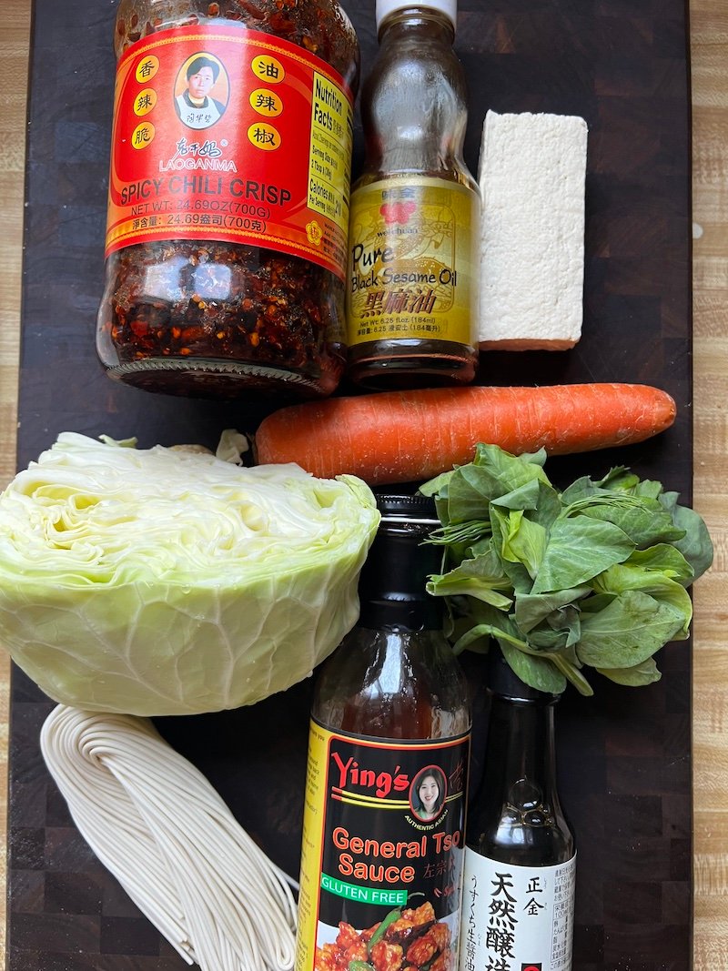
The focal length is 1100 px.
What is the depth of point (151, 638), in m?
0.376
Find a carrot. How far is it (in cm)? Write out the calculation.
Location: (455, 428)
Endpoints: (255, 445), (673, 409)
Apparent size = sqrt((673 - 255)**2 + (445 - 409)**2) = 420 px
Actual size ~ 17.9 cm
Distance = focal length * actual size / apparent size = 1100 * 17.9 / 420 = 46.9 cm
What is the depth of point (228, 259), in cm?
39.9
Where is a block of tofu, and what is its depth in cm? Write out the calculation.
Location: (532, 232)
Endpoints: (530, 348), (534, 116)
Apparent size = sqrt((534 - 530)**2 + (348 - 116)**2) = 232 px
Actual size ~ 9.8 cm
Distance = focal length * actual size / apparent size = 1100 * 9.8 / 232 = 46.5 cm
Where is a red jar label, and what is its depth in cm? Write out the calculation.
Location: (230, 145)
Endpoints: (116, 102), (347, 189)
Apparent size = sqrt((347 - 116)**2 + (189 - 102)**2) = 247 px
Actual size ~ 9.1 cm
Distance = focal length * actual size / apparent size = 1100 * 9.1 / 247 = 40.5 cm
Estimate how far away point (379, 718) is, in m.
0.418
